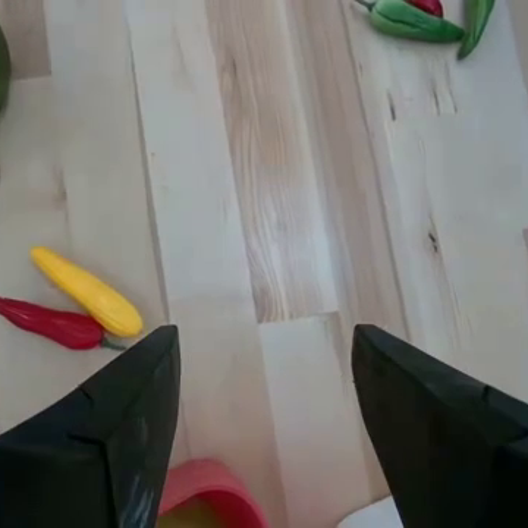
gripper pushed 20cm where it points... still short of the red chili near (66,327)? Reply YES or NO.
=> NO
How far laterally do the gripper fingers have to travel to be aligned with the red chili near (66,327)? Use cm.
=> 8.7cm to the left
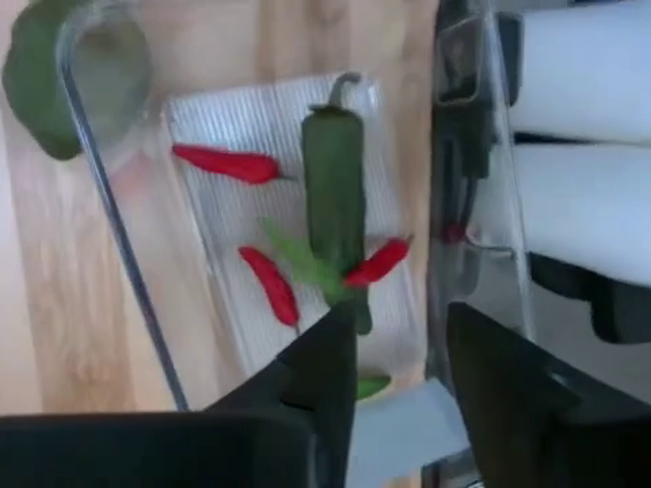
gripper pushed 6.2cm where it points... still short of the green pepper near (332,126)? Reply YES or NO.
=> YES
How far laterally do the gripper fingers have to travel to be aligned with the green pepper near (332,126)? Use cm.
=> 2.6cm to the left
